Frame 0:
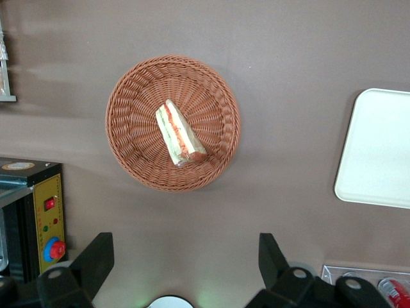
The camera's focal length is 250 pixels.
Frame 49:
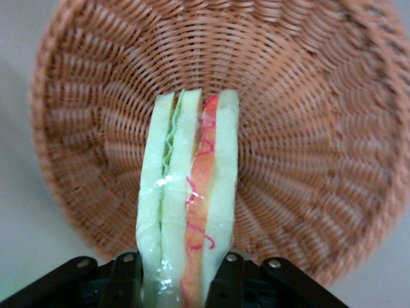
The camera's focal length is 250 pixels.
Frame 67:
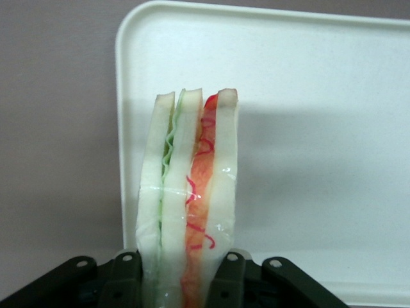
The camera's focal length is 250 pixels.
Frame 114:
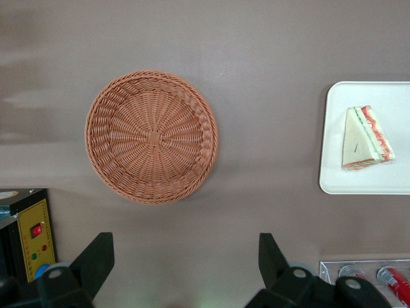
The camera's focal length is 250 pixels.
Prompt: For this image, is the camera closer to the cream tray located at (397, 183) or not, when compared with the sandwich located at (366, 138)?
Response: no

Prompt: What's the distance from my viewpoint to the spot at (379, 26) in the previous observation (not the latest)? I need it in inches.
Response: 7.6 inches

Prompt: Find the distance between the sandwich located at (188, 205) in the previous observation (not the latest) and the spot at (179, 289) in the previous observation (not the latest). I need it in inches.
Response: 1.4 inches

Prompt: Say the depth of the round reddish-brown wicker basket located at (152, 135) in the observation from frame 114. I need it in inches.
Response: 22.7 inches

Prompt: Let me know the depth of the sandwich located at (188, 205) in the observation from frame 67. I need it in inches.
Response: 4.6 inches

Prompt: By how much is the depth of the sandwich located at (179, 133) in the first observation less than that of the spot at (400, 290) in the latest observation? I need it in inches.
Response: 4.2 inches

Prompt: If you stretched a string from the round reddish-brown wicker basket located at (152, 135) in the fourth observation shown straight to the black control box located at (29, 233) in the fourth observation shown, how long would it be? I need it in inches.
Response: 13.7 inches

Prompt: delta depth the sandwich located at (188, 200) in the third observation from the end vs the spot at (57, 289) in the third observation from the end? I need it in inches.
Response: 1.2 inches

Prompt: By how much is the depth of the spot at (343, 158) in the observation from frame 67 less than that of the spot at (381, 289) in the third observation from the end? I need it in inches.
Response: 1.5 inches

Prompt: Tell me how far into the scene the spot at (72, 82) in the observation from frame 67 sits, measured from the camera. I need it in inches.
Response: 8.0 inches

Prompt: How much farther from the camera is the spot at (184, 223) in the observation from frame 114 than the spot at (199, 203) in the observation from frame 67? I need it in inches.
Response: 20.2 inches

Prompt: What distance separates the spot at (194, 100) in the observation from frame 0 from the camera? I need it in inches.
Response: 21.9 inches

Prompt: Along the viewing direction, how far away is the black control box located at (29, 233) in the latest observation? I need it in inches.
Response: 21.7 inches

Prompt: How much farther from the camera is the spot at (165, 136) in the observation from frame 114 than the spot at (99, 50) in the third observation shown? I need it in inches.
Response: 15.0 inches

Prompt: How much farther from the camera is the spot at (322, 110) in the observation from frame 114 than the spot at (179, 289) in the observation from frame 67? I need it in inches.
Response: 18.5 inches

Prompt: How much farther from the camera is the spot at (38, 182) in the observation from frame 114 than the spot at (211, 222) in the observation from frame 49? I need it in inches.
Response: 19.5 inches

